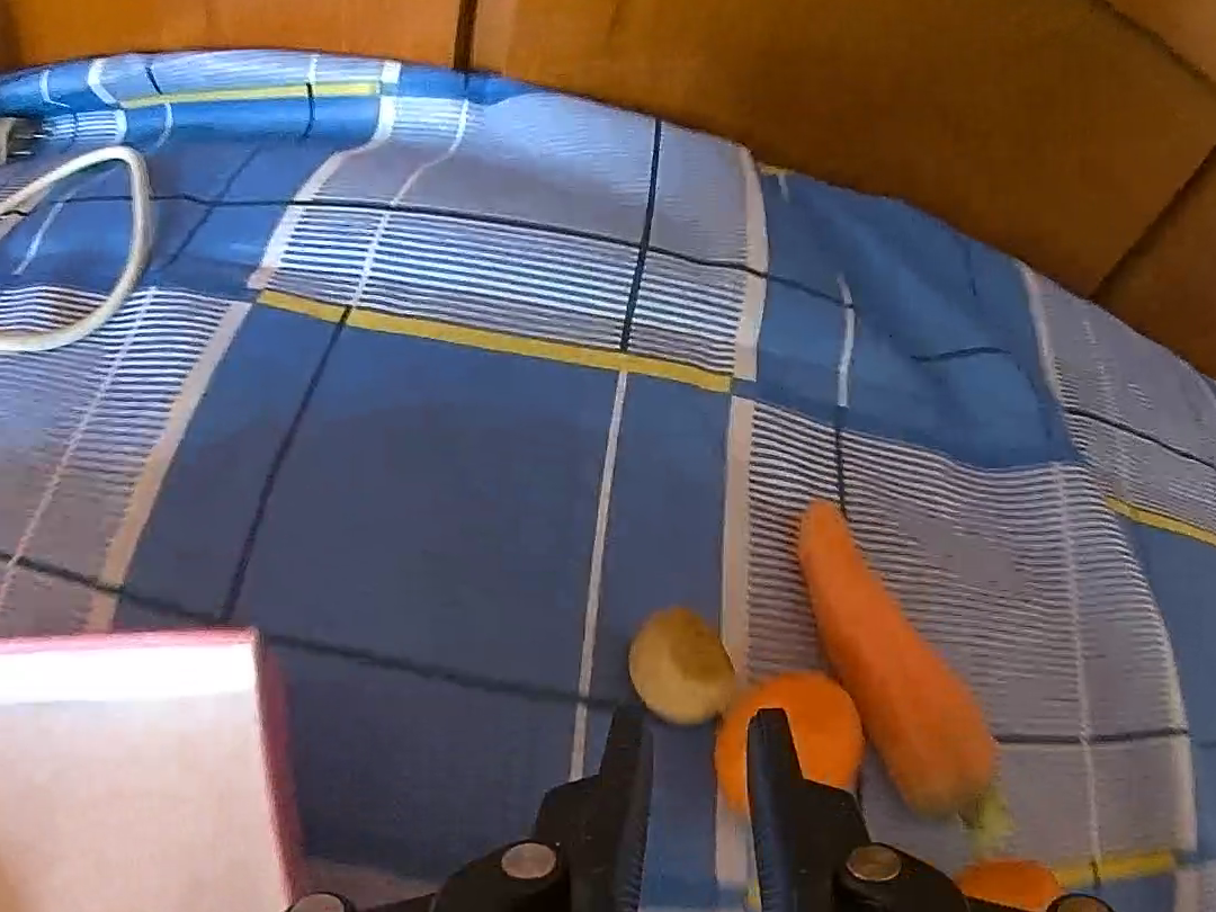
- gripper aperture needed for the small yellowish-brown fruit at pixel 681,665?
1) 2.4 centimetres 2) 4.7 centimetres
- 1
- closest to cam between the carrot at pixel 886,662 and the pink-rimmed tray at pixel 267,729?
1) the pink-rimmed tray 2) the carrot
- 1
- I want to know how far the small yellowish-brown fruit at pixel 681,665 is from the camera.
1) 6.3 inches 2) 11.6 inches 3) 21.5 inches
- 1
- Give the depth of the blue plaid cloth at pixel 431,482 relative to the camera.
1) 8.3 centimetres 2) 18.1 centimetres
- 2
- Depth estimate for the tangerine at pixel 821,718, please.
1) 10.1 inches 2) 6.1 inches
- 2
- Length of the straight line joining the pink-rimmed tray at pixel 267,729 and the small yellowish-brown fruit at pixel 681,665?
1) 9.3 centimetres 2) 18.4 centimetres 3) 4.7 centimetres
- 1
